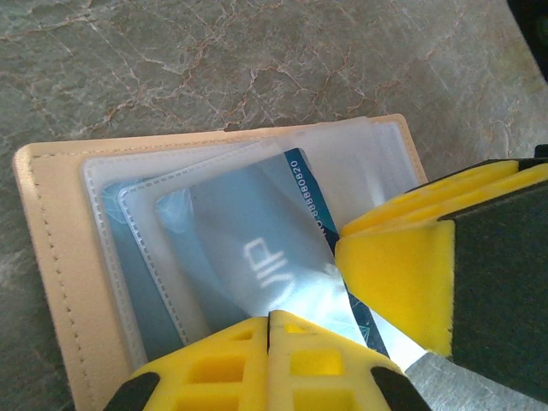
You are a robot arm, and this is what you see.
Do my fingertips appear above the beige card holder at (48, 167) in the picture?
no
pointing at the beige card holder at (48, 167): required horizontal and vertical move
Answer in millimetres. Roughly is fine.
left: 59mm, up: 43mm
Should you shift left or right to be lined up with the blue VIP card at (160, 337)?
left
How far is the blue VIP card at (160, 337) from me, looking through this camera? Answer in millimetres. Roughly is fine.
about 90mm
